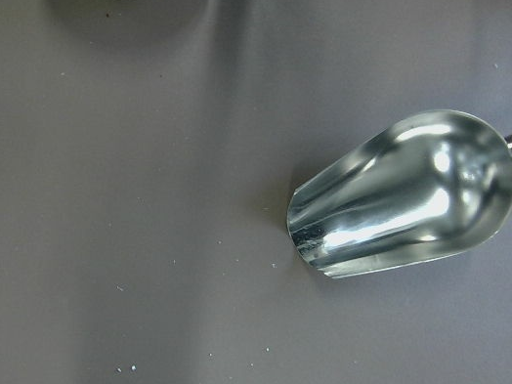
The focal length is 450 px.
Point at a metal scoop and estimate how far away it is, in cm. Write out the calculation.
Pixel: (419, 193)
Edges: (385, 130), (419, 262)
Span in the image = √((419 − 385)² + (262 − 130)²) = 136 px
Actual span ≈ 9.5 cm
Distance = focal length × actual span ÷ span in the image = 450 × 9.5 ÷ 136 = 31.4 cm
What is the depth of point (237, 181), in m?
0.347
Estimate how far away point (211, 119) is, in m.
0.350
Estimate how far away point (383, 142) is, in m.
0.313
